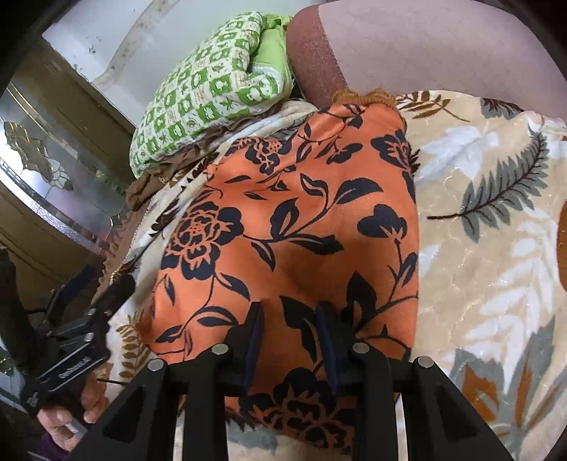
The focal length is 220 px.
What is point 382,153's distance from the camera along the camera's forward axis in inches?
5.22

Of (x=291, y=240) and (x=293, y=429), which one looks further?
(x=291, y=240)

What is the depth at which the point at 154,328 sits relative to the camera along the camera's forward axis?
15.0cm

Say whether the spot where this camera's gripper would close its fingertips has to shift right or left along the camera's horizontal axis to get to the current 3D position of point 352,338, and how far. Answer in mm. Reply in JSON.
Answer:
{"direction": "right", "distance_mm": 26}

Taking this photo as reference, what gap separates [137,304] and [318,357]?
32.8cm

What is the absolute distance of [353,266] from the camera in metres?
0.113

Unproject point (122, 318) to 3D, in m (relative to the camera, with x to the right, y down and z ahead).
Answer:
(-0.298, 0.126, 0.299)

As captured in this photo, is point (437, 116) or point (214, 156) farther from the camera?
point (214, 156)

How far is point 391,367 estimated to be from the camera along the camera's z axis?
0.222ft

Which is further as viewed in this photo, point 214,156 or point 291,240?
point 214,156

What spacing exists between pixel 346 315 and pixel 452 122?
27.1 cm

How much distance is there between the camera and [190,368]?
0.068 m

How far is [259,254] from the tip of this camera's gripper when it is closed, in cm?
4.0

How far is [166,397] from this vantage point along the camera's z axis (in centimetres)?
5.3

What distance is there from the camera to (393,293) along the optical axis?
0.333 feet

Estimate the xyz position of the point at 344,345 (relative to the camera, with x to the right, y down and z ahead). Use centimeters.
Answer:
(2.3, 3.8, 8.0)

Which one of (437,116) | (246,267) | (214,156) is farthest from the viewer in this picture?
(214,156)

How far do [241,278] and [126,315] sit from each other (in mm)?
318

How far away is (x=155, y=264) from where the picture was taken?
1.036ft

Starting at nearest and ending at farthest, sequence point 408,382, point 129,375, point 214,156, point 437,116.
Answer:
point 408,382 → point 437,116 → point 129,375 → point 214,156

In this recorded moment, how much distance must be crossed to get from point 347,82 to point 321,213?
1.012 feet

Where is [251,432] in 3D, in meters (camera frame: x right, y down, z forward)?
(-0.030, 0.153, 0.133)

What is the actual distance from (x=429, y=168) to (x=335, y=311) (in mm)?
174

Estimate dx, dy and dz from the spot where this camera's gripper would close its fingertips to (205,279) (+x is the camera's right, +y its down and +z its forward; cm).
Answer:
(-5.8, -1.6, 1.3)

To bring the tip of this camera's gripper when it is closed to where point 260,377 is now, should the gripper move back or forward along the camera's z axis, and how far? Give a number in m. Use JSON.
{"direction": "back", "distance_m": 0.027}

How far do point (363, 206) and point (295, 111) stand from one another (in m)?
0.314

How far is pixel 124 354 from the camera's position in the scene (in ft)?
0.816
